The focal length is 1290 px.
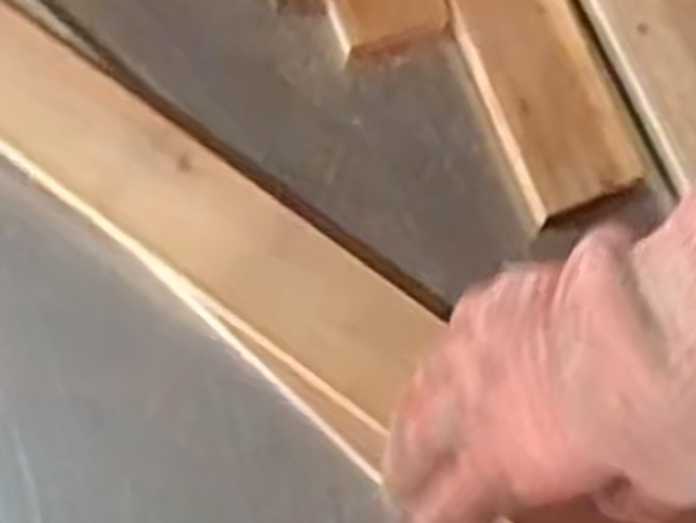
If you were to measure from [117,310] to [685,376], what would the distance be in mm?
275

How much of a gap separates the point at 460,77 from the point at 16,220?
21.4cm

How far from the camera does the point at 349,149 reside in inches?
23.16

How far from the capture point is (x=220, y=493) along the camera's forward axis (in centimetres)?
55.3

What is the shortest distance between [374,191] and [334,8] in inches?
3.42

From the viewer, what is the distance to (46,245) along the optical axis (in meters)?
0.58

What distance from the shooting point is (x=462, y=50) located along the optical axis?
59.7 centimetres

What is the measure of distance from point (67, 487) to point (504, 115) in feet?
0.82

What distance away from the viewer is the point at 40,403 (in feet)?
1.83

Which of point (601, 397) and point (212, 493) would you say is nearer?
point (601, 397)

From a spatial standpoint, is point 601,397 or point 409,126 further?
point 409,126

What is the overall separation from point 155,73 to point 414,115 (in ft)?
0.40

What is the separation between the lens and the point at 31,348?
1.860ft

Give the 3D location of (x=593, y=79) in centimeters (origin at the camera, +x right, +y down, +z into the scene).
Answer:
(11.0, -8.2, 58.0)

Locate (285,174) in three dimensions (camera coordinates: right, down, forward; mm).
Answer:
(-28, -39, 582)

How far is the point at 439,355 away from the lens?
456mm

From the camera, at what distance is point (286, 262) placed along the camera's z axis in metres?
0.53

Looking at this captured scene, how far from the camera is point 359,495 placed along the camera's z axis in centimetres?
54.9

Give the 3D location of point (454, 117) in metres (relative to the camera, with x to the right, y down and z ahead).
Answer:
(0.049, -0.066, 0.593)

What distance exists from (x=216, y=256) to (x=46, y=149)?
0.08m
